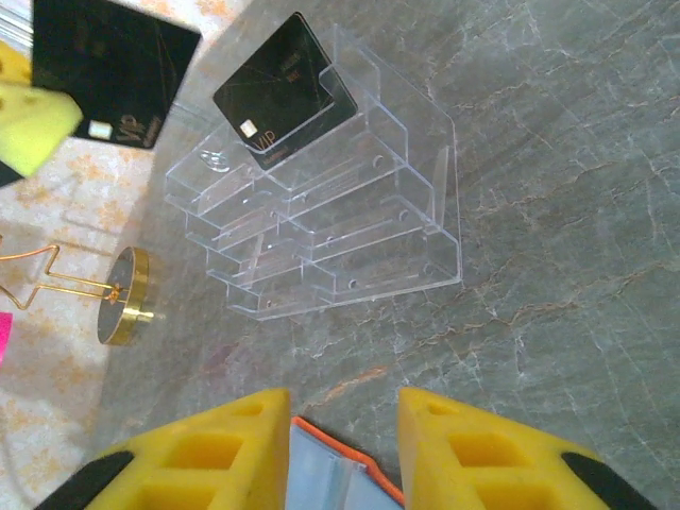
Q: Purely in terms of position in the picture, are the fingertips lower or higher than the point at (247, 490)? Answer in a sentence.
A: In the picture, the fingertips appear higher than the point at (247, 490).
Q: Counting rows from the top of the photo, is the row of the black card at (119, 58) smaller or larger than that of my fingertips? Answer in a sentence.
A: The row number is smaller for the black card at (119, 58).
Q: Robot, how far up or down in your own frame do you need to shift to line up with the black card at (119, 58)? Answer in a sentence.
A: To line the gripper up with the black card at (119, 58) in its own frame, it must move 2.7 inches up.
